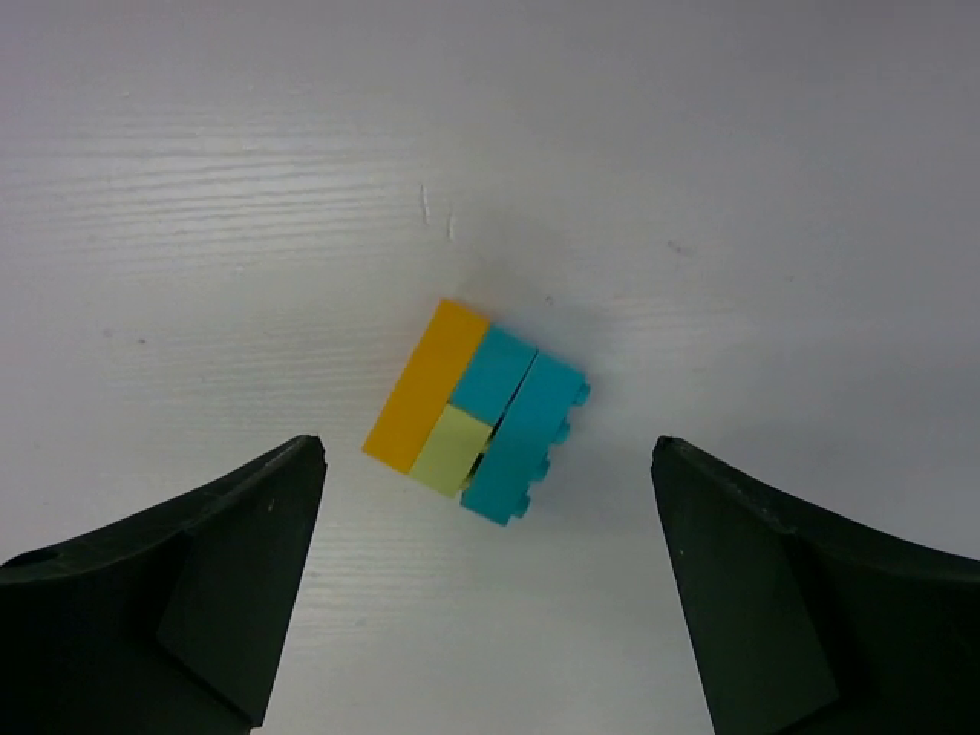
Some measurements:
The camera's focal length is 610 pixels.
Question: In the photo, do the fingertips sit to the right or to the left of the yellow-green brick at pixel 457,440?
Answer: right

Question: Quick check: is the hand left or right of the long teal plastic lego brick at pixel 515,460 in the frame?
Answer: left

